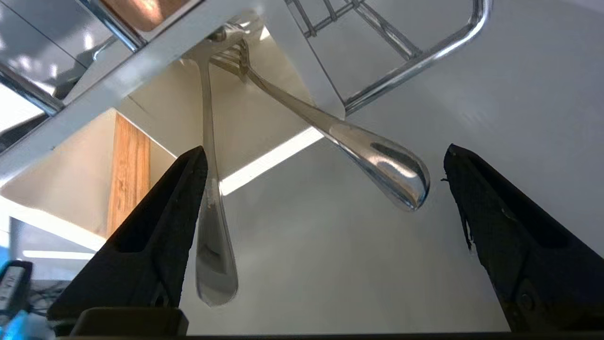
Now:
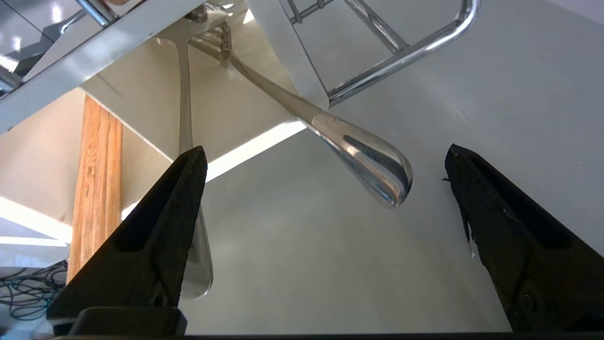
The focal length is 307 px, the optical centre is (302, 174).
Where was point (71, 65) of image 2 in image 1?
[105, 89]
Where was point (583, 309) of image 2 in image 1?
on the gripper
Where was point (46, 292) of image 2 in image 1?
hidden
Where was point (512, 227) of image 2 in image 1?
on the gripper
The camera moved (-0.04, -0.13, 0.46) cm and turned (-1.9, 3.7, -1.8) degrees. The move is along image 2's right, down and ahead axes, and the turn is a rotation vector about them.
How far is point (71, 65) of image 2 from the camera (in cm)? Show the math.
Match in image 1: (105, 89)
Lens distortion: small
Without the rotation = (105, 89) rotated by (1.9, -3.7, 1.8) degrees = (77, 67)
Shift in x = 77 - 71 = 6 px, too small to triangulate
Depth by eye ≈ 12.2 cm
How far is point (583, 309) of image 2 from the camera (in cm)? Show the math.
Match in image 1: it moves with the camera, so can't triangulate
Depth by eye ≈ 6.2 cm
